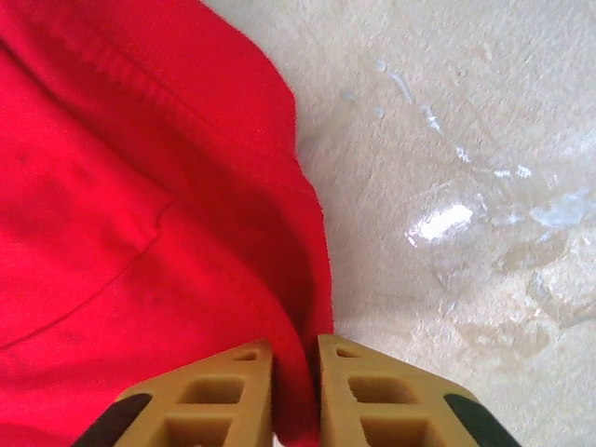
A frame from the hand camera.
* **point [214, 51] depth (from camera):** 8.1 cm.
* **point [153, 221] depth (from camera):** 9.4 cm.
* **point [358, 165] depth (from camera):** 9.0 cm.
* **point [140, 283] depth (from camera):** 10.2 cm.
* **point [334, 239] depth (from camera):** 9.7 cm.
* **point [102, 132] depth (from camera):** 8.8 cm.
